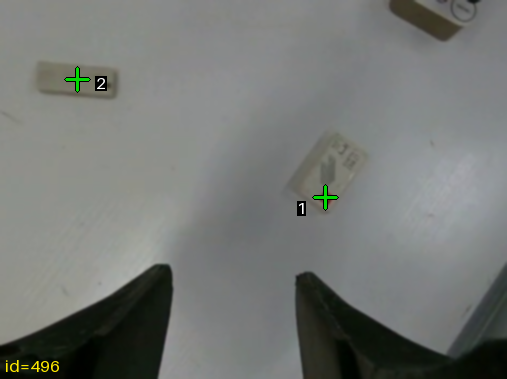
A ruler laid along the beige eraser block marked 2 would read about 5.7 cm.
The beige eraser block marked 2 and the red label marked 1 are 20.1 cm apart.
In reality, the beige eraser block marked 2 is 2.2 cm wide.
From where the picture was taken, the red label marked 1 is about 31.7 cm away.
